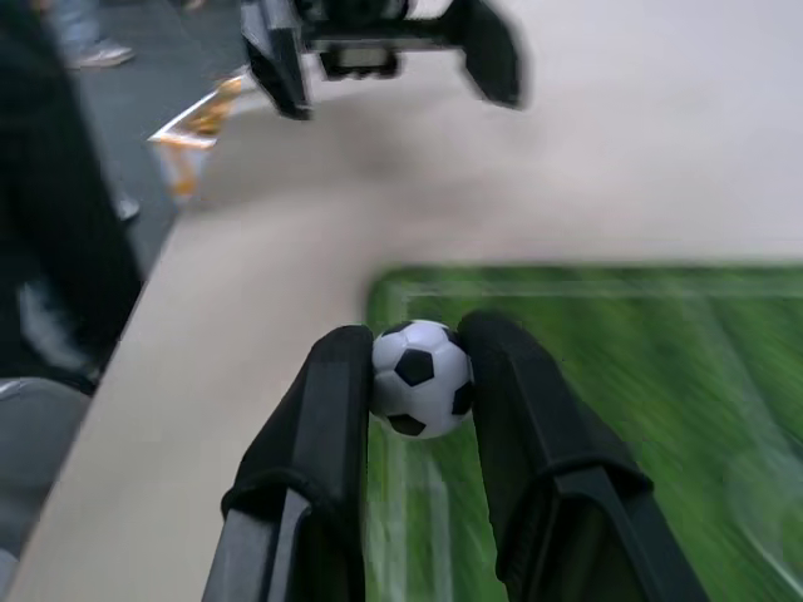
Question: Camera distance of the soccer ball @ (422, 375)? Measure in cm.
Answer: 8.6 cm.

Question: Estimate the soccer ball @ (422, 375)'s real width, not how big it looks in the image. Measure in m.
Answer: 0.017 m.

